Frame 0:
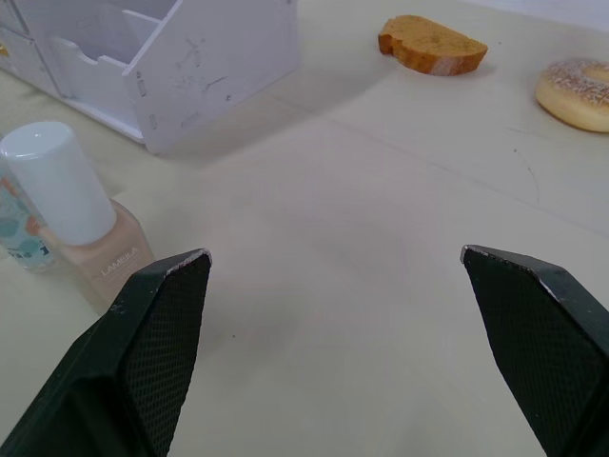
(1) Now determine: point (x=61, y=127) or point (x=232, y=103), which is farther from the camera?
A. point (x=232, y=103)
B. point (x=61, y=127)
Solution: A
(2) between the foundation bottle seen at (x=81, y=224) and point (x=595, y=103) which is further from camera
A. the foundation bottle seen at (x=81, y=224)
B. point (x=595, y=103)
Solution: B
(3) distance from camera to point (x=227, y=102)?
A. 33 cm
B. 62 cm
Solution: A
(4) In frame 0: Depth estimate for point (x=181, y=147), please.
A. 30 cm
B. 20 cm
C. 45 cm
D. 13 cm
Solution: A
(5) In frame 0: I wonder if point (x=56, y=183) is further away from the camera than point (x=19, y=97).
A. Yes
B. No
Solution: B
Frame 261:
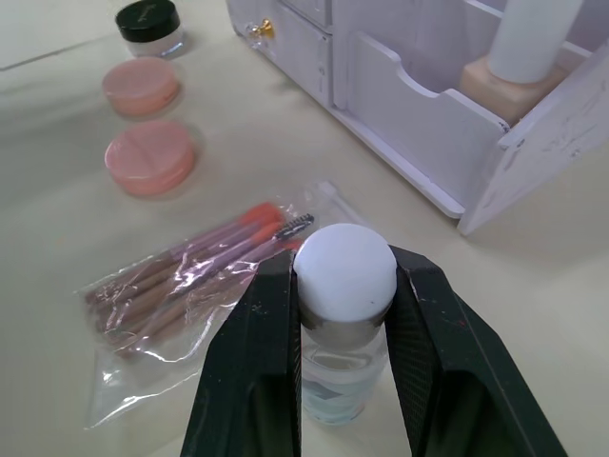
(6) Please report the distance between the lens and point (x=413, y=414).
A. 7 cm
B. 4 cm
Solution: A
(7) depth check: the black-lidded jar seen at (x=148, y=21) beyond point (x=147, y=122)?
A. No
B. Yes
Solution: B
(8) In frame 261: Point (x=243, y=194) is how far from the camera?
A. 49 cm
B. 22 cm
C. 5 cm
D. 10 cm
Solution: B
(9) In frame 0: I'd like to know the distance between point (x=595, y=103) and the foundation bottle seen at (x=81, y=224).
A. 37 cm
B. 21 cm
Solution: A
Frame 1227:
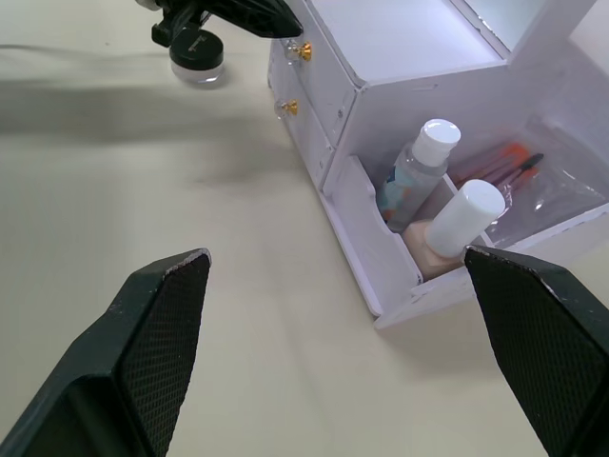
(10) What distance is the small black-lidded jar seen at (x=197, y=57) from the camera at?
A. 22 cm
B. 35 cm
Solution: B
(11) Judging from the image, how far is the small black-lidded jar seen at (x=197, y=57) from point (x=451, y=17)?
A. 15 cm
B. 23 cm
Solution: B
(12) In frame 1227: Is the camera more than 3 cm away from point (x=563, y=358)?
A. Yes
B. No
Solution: A
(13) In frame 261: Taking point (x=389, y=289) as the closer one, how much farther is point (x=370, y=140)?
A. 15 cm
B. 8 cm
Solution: A
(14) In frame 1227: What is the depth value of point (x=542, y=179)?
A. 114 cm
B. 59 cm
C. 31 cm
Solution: C
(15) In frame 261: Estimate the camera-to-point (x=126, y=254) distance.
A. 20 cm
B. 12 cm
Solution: A
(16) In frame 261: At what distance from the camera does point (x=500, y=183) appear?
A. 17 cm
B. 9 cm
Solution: A
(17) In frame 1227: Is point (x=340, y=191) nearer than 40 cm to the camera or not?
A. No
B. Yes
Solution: B
